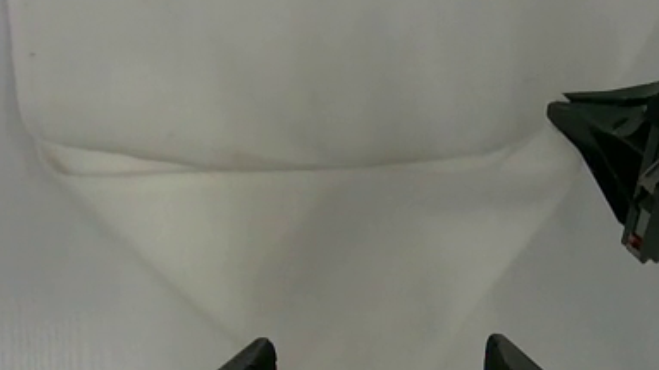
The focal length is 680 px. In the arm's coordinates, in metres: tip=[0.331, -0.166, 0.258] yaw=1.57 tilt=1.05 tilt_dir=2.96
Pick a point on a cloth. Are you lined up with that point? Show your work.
Cloth: pixel (296, 111)
Going straight down, the gripper lands at: (246, 351)
Error right in the image ≈ 0.025 m
Error up in the image ≈ 0.141 m
Image right, in the arm's axes = (cos(yaw), sin(yaw)) = (cos(1.57), sin(1.57)) = (0.001, 1.000)
Image up, in the arm's axes = (-sin(yaw), cos(yaw)) = (-1.000, 0.001)
Move = error right * image right + error up * image up = 0.025 * (0.001, 1.000) + 0.141 * (-1.000, 0.001) = (-0.141, 0.025) m
Target = tip + move = (0.331, -0.166) + (-0.141, 0.025) = (0.190, -0.141) m
Length of the move = sqrt((-0.141)^2 + 0.025^2) = 0.143 m
Lined up (within 0.02 m)? 0.143 >= 0.02, so no
